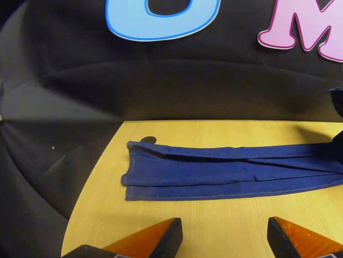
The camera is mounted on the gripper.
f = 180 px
Less than 200 mm from the camera: is that where the jeans at <237, 171> is? Reply YES or NO.
NO

Less than 300 mm from the camera: is that where the spot at pixel <198, 112> is? Reply YES or NO.
NO

Less than 1000 mm from the camera: is that where the cuffs at <131, 171> is? Reply YES or NO.
YES

